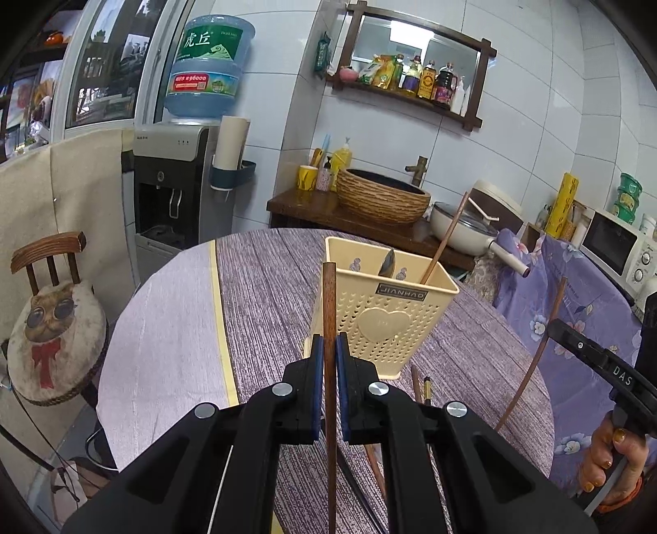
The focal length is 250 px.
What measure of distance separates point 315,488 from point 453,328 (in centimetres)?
38.4

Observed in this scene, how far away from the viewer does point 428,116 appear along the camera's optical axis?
0.978 metres

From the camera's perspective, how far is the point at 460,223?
0.773 metres

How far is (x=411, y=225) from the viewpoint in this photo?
969 millimetres

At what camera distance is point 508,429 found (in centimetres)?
25.2

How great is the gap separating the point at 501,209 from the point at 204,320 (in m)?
1.146

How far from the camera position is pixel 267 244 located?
0.555 meters

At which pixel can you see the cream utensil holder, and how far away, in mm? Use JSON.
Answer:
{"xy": [386, 325], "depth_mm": 256}

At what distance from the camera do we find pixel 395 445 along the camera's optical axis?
0.165ft

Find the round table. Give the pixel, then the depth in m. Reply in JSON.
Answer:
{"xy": [263, 288], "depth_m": 0.421}

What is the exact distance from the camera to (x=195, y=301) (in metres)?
0.347

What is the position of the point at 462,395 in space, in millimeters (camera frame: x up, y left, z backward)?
(-177, -196, -305)

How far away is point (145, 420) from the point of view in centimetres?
17.7

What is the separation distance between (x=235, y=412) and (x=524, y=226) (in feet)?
5.258

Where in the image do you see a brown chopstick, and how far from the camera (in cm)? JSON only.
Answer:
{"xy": [329, 312], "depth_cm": 11.2}

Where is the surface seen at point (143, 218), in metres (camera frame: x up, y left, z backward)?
(0.215, 0.695, -0.734)

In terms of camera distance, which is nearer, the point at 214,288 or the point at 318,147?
the point at 214,288

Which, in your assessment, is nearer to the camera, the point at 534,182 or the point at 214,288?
the point at 214,288

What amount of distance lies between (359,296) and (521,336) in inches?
37.08

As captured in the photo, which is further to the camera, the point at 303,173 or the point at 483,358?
the point at 303,173
